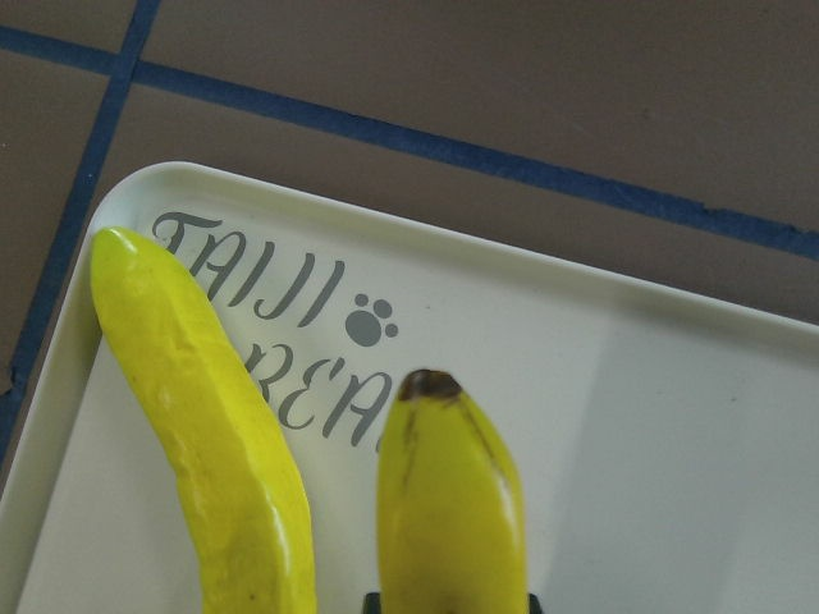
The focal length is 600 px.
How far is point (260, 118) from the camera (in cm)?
23.6
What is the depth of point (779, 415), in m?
0.203
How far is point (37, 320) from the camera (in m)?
0.238
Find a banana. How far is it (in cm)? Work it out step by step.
Location: (243, 499)
Edges: (159, 438), (263, 401)
Span in pixels = √((263 - 159)² + (438 - 401)²) = 110 px
Physical span ≈ 3.5 cm
Depth = focal length × physical span / span in pixels = 600 × 3.5 / 110 = 19.1 cm
